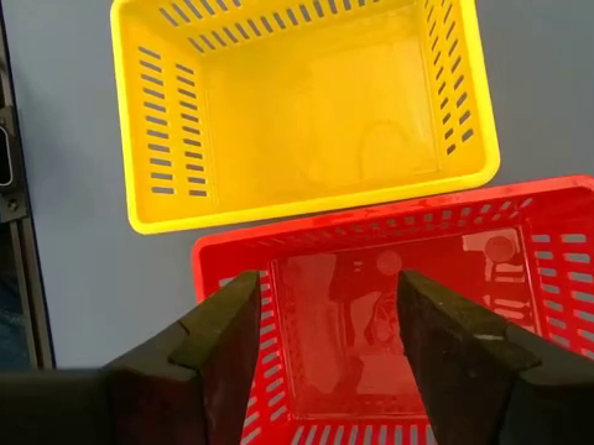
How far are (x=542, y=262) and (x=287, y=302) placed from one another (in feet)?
0.400

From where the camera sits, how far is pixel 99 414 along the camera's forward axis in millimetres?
34

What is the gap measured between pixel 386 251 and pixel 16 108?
0.281 m

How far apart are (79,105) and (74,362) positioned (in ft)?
0.580

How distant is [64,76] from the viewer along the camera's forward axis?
28.1cm

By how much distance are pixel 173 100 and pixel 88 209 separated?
11.2cm

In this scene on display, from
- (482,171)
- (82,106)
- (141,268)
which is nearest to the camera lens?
(482,171)

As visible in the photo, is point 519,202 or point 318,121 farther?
point 318,121

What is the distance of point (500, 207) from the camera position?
14.9 cm

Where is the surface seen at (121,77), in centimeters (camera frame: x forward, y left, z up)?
(18.3, 8.1, 6.7)

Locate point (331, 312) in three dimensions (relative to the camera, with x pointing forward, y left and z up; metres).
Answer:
(0.210, -0.018, -0.047)

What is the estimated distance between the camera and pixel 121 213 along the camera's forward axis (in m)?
0.261

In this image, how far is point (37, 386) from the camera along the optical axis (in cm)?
3.4

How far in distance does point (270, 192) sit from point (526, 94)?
0.439 feet

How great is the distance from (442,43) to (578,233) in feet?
0.303

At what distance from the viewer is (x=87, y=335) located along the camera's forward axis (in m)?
0.267

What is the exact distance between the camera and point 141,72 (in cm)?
19.2

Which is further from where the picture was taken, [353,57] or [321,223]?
[353,57]

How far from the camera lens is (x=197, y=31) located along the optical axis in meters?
0.208

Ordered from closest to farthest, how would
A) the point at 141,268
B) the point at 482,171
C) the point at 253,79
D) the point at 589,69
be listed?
the point at 482,171 → the point at 589,69 → the point at 253,79 → the point at 141,268

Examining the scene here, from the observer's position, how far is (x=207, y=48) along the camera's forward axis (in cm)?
22.2

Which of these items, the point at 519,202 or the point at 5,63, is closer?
the point at 519,202

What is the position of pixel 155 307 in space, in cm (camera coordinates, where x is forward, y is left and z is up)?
(25.0, 8.9, -5.3)
